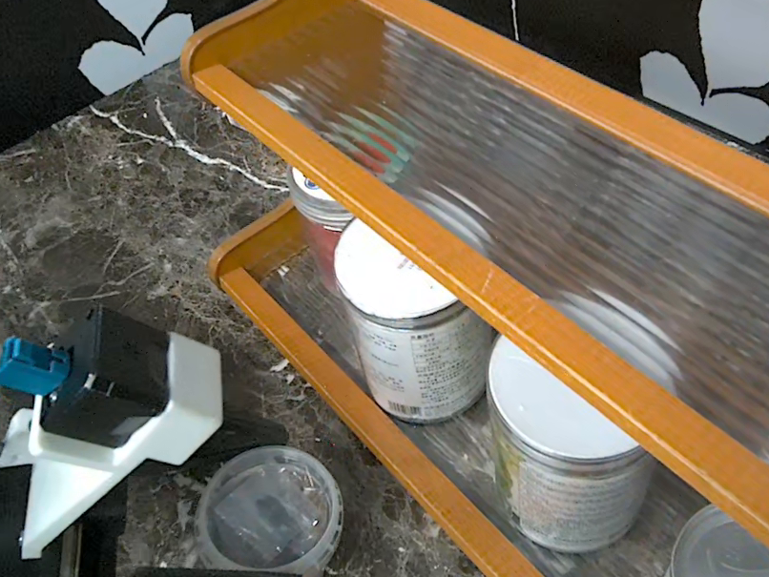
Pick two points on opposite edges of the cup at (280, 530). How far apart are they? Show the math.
True size ≈ 7.1 cm
Opposite edges: (217, 470), (323, 571)
Apparent size = sqrt((323 - 217)^2 + (571 - 470)^2) = 146 px
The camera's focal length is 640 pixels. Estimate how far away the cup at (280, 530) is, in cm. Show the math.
Distance from the camera = focal length * true size / apparent size = 640 * 7.1 / 146 = 31.1 cm
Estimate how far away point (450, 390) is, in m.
0.377
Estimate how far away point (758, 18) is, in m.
0.501
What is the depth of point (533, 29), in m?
0.674
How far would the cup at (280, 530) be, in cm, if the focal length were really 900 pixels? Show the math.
Distance from the camera = focal length * true size / apparent size = 900 * 7.1 / 146 = 43.8 cm
